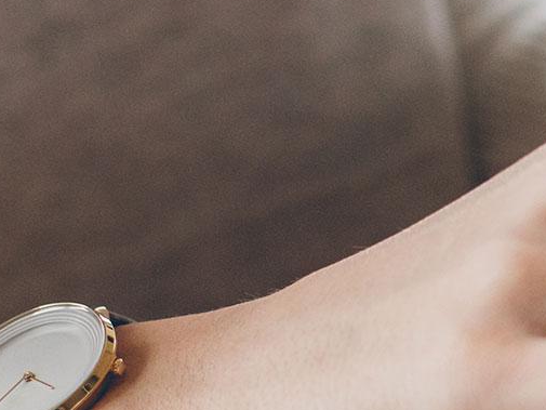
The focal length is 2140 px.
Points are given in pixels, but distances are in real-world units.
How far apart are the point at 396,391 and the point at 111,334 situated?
0.10m

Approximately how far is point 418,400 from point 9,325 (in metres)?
0.14

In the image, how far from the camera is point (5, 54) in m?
0.76

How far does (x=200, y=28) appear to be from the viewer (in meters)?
0.81

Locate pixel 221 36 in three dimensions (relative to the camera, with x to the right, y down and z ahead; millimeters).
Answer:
(-19, -64, 818)

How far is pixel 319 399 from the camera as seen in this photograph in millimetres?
437

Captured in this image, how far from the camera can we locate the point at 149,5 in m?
0.80

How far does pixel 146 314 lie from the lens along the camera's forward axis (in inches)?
30.3

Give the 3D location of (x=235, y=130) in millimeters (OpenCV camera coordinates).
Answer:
(-14, -29, 824)

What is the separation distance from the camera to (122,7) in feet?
2.58

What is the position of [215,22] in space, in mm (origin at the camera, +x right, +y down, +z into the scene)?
(-21, -69, 815)

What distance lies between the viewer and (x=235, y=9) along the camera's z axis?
2.69ft

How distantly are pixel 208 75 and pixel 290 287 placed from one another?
1.10 feet

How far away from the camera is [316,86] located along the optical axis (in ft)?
2.76

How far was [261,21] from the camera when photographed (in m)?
0.83
